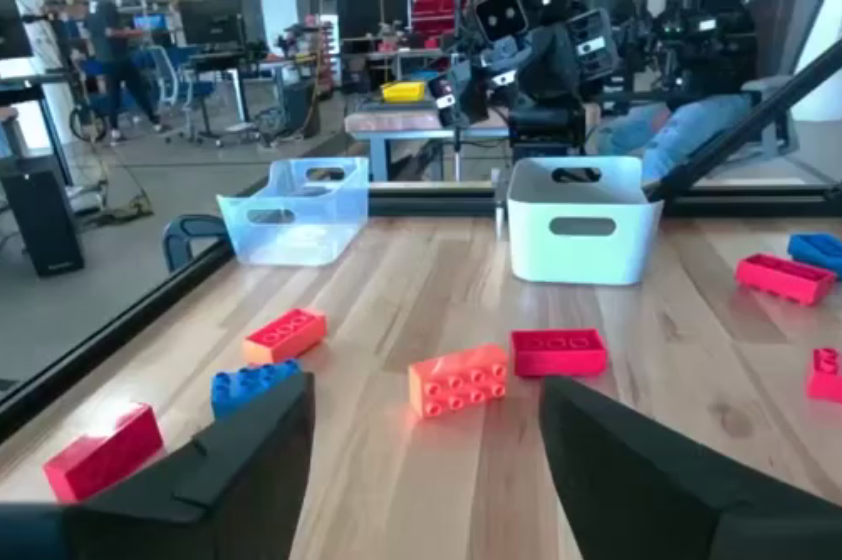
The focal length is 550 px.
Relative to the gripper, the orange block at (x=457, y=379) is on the right.
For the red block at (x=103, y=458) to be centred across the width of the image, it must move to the right.
